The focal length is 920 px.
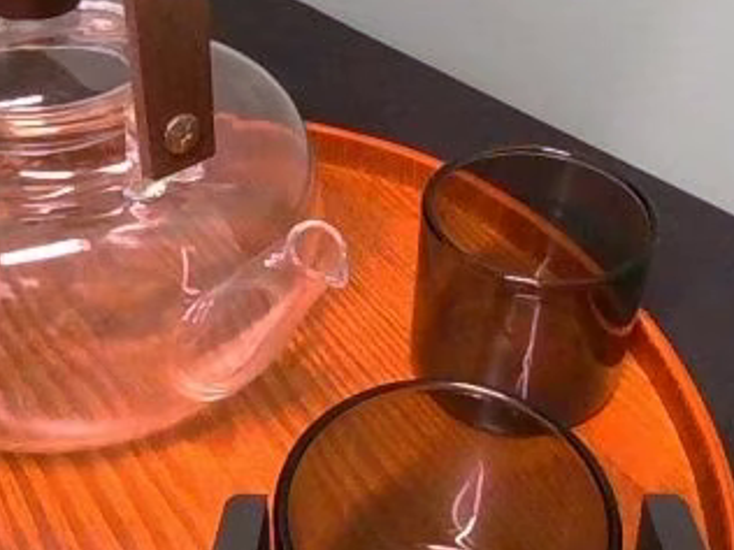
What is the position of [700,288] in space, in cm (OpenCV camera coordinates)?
(12.5, 0.5, 33.5)

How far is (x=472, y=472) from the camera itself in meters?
0.206

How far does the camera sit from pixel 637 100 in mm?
397

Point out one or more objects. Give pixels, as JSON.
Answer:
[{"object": "glass", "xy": [447, 539]}]

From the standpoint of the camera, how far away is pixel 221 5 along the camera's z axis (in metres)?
0.521

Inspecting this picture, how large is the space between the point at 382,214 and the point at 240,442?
121 mm

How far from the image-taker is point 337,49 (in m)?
0.482

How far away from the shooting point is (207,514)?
24.4cm

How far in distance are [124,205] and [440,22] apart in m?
0.284

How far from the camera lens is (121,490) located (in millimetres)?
250

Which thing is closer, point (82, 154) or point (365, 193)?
point (82, 154)

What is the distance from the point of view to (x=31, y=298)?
224mm

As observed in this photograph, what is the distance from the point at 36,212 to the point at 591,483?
14.1 centimetres

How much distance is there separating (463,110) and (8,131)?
25.9 cm

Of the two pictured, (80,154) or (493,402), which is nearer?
(493,402)

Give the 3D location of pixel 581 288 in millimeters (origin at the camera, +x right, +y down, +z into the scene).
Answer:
(56, 4, 235)

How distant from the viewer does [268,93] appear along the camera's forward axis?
0.279m

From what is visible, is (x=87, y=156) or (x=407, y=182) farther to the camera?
(x=407, y=182)
